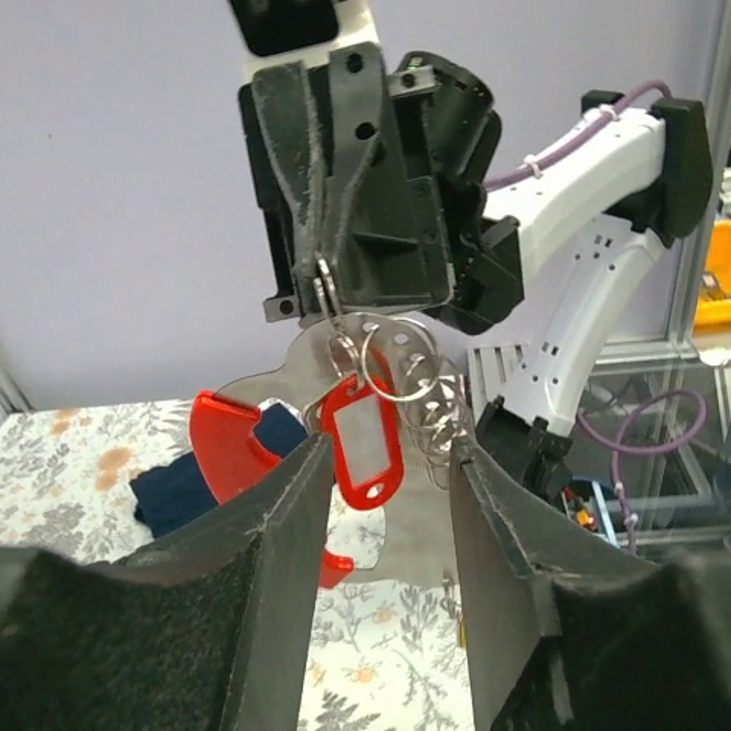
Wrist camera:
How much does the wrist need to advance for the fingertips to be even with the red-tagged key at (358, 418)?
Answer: 0.6 inches
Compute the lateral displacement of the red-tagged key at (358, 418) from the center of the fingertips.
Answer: left 0.3 inches
